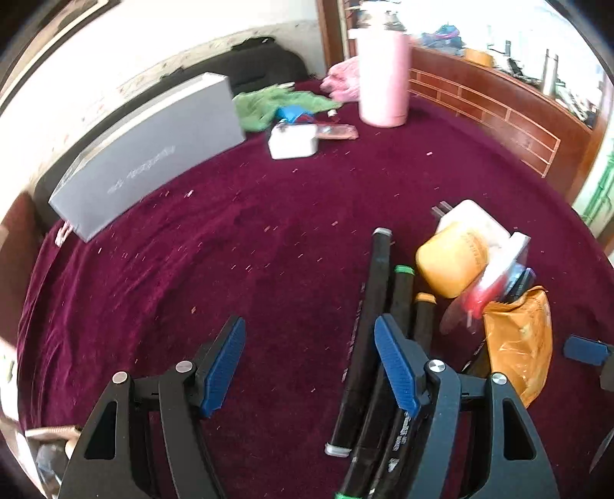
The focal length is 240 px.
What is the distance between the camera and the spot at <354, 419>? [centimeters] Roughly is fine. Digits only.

10

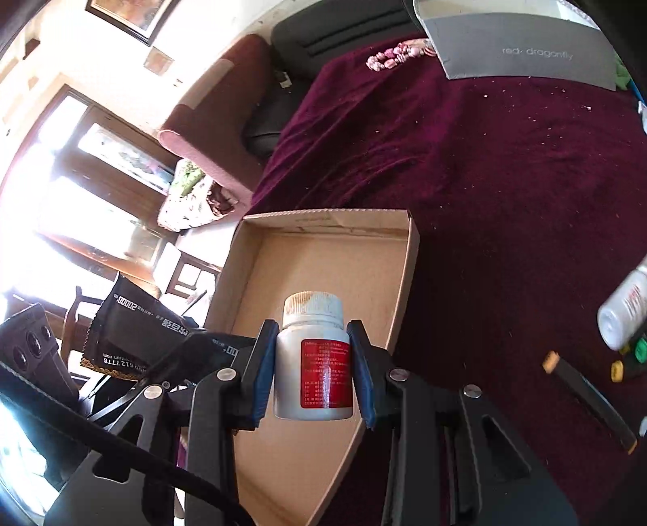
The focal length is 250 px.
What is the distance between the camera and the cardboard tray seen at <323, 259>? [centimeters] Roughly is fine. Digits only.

24

